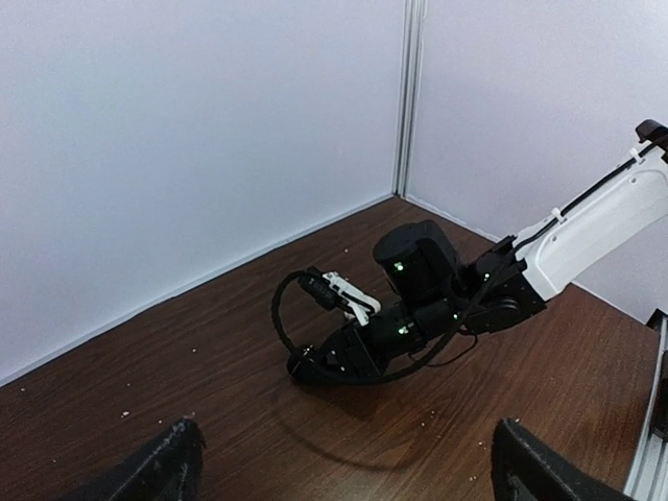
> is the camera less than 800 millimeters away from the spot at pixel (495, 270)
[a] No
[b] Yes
b
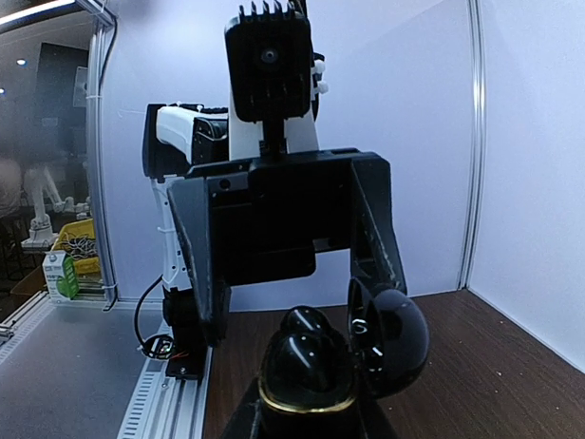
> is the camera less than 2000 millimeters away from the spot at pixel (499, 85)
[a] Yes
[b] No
a
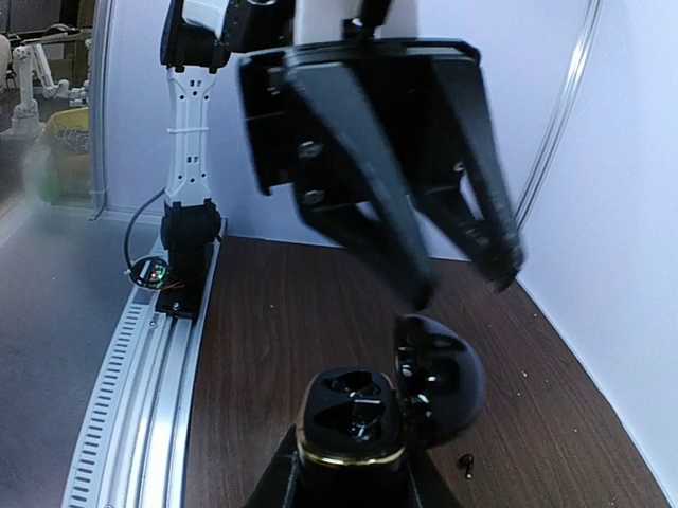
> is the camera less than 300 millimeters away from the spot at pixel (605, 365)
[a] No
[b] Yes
a
